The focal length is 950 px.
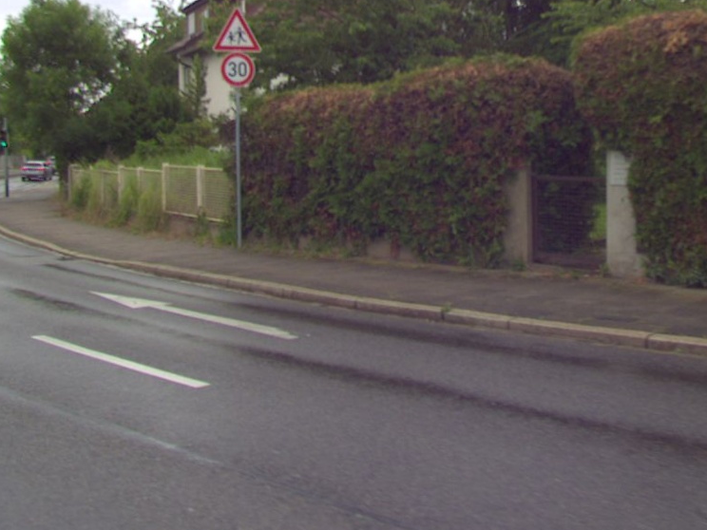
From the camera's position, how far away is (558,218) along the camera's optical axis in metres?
12.0

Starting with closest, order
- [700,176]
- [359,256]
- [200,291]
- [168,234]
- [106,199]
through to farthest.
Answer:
[700,176]
[200,291]
[359,256]
[168,234]
[106,199]

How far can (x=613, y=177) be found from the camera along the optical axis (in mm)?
10800

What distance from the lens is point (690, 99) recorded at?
940 cm

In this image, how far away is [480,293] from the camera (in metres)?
10.8

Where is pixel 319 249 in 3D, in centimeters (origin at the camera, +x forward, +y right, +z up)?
(1533, -53, 25)

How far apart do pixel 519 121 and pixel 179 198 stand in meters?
10.7

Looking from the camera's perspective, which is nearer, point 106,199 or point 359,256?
point 359,256

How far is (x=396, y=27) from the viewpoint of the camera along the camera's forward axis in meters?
18.9

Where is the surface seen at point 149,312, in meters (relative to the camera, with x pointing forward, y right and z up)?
(10.82, -2.26, -0.50)

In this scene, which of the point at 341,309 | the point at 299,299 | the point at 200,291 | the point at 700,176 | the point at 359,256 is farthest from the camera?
the point at 359,256

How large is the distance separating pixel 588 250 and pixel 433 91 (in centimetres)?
294

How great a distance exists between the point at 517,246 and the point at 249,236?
6742 millimetres

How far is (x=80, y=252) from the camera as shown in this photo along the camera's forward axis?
1922 centimetres

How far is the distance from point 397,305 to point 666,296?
9.32 ft

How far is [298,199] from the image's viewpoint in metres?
15.8

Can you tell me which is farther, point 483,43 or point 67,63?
point 67,63

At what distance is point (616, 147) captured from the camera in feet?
34.6

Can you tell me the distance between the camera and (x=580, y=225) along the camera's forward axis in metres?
12.4

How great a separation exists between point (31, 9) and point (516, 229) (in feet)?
107

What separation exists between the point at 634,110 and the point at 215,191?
35.0 feet

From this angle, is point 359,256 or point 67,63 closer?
point 359,256

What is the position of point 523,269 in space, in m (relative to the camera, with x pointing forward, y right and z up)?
(11.97, 2.15, -0.05)
